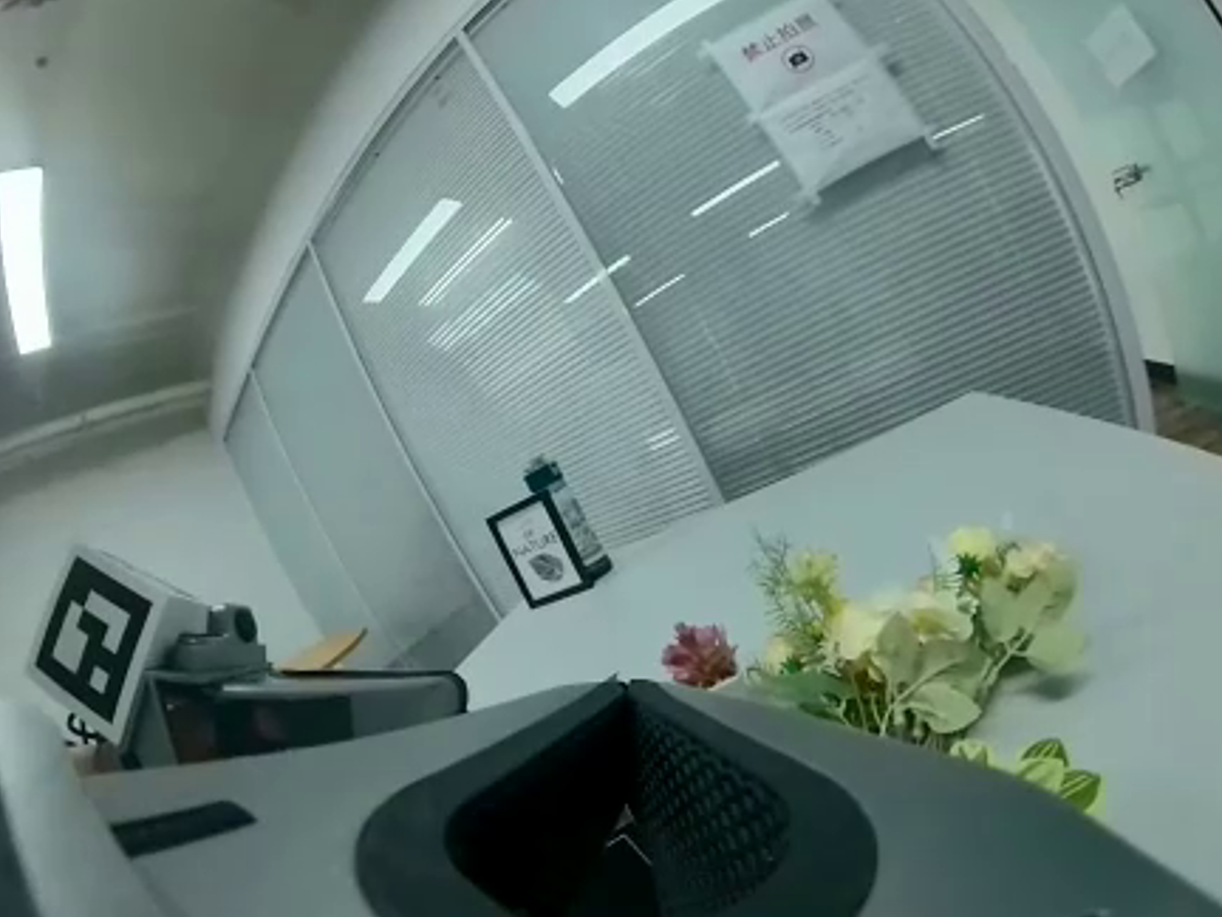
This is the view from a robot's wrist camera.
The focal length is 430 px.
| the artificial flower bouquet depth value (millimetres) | 185 |
